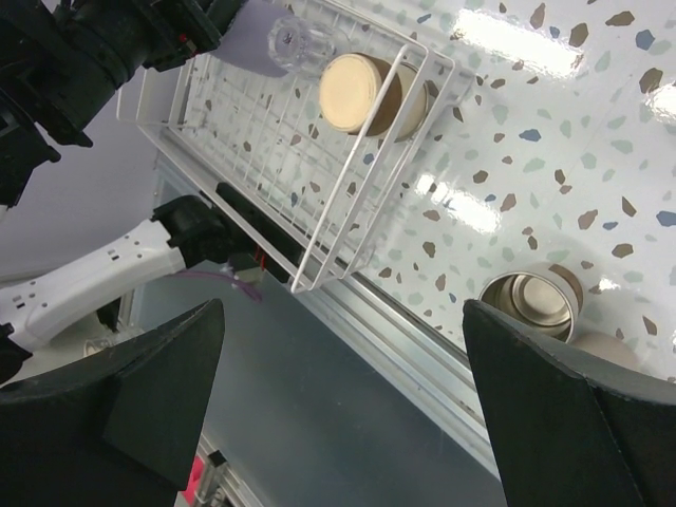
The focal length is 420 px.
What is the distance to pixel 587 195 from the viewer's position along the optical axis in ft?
1.219

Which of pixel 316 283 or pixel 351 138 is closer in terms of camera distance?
pixel 316 283

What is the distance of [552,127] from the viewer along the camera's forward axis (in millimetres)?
379

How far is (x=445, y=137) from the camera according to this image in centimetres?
44.3

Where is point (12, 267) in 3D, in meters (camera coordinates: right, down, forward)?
(-0.568, 0.013, 0.697)

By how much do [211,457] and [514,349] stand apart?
0.845 metres

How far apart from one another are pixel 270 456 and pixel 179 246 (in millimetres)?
418

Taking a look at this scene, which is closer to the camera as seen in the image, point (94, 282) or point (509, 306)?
point (509, 306)

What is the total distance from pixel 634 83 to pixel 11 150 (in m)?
0.486

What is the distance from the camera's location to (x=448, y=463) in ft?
1.643

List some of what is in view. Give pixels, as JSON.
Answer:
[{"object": "clear cup", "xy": [293, 39]}]

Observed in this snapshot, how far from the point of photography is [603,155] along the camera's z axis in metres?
0.359

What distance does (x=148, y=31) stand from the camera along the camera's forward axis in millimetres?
335

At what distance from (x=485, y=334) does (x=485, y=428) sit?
39.7cm

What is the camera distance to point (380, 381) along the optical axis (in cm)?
54.5

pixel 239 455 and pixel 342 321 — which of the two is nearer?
pixel 342 321

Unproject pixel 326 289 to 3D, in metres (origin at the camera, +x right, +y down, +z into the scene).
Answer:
(-0.027, 0.041, 0.577)

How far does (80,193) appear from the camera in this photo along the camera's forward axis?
0.712 m
